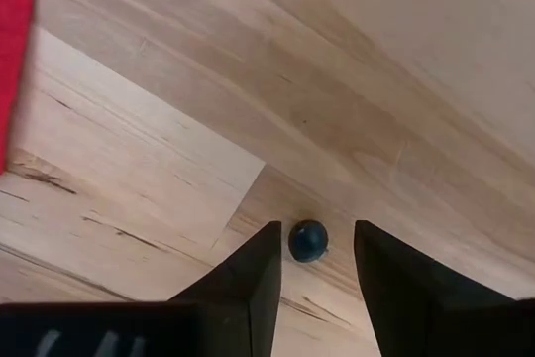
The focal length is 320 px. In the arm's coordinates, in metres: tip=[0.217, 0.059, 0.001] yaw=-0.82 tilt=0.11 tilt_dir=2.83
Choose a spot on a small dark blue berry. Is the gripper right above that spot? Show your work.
Small dark blue berry: at (308, 240)
Going straight down, the gripper lands at: (322, 211)
Gap right in the image ≈ -0.005 m
Gap up in the image ≈ -0.007 m
Image right, in the arm's axes = (cos(yaw), sin(yaw)) = (cos(-0.82), sin(-0.82)) = (0.682, -0.731)
Image up, in the arm's axes = (-sin(yaw), cos(yaw)) = (0.731, 0.682)
Move = gap right × image right + gap up × image up = -0.005 × (0.682, -0.731) + (-0.007) × (0.731, 0.682) = (-0.009, -0.001) m
New position = tip + move = (0.217, 0.059) + (-0.009, -0.001) = (0.208, 0.058) m
Distance to move = √((-0.009)² + (-0.001)²) = 0.009 m
Lined up (within 0.02 m)? 0.009 < 0.02, so yes
